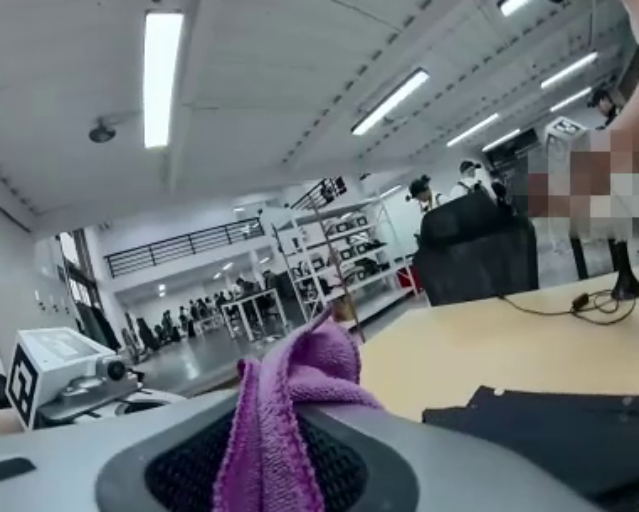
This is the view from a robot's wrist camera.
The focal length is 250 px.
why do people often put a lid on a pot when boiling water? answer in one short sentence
the lid keeps heat in, so the water boils faster.

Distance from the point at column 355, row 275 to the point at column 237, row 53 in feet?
About 10.9ft

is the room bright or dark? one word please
bright

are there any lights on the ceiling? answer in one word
yes

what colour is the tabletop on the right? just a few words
light tan, like pale wood

